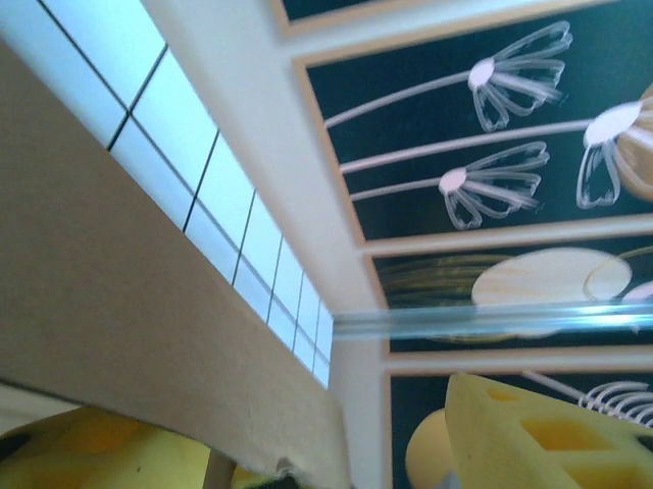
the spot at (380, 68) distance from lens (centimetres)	38.9
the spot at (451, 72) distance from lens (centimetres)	38.7
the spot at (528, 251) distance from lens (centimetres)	62.2
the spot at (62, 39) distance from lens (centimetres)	25.9
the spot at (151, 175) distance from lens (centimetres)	33.1
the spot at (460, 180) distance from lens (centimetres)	50.8
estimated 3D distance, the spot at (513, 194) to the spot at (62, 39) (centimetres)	49.5
